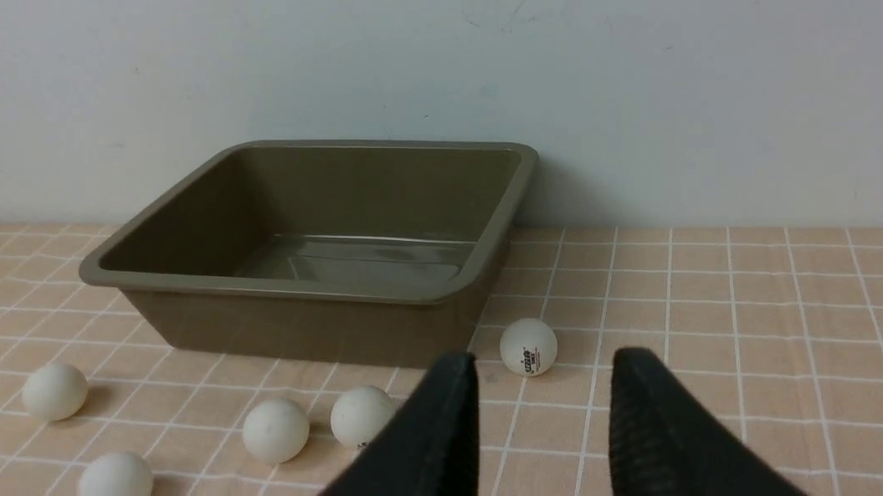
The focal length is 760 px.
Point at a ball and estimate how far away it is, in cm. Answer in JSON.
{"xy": [528, 338], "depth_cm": 51.1}
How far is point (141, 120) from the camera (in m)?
0.73
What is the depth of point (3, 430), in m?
0.54
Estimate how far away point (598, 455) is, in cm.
46.3
